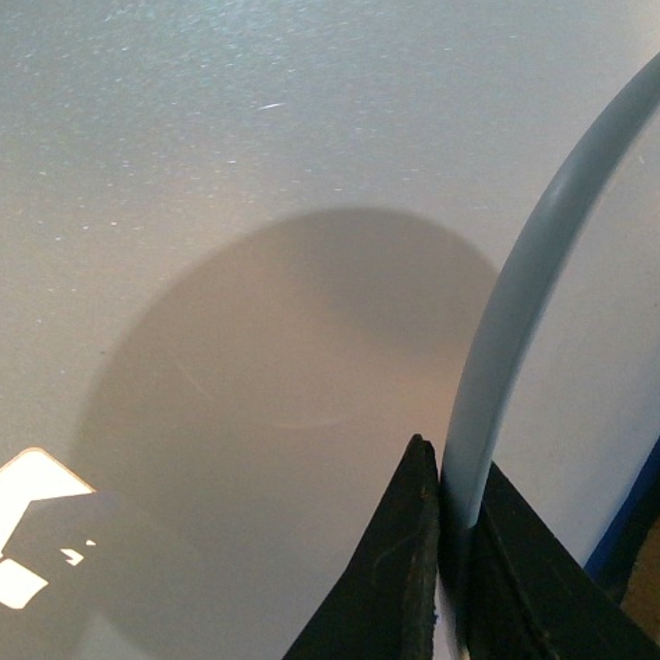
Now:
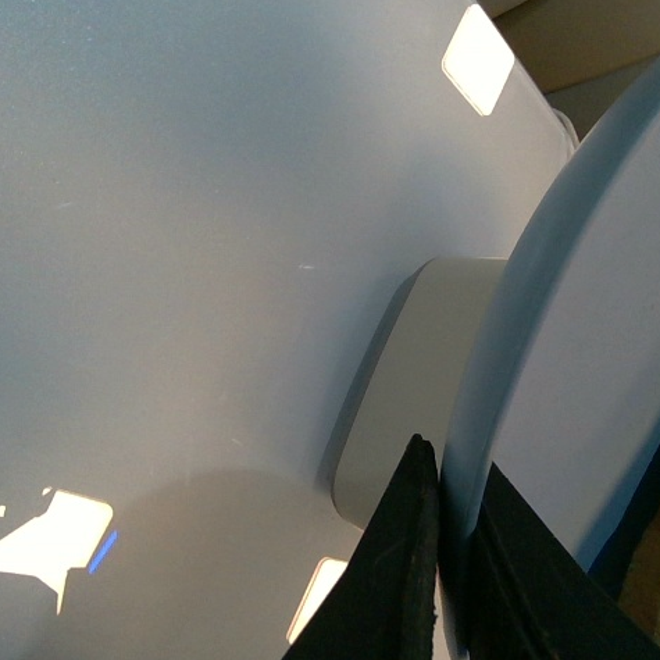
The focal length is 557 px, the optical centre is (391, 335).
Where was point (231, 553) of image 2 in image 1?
out of view
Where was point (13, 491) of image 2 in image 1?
out of view
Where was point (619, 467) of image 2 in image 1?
moved
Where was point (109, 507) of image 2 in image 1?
out of view
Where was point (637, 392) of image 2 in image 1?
moved
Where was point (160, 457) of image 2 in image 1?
out of view
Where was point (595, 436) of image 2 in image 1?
moved
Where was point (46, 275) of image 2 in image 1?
hidden
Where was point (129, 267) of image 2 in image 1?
hidden
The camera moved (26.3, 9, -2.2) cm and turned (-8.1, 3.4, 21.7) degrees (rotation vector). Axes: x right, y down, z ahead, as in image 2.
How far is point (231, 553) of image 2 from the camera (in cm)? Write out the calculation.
Same point in image 1: out of view, so can't triangulate
Estimated depth ≈ 40.2 cm
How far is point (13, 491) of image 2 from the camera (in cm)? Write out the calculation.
Same point in image 1: out of view, so can't triangulate
Estimated depth ≈ 31.6 cm
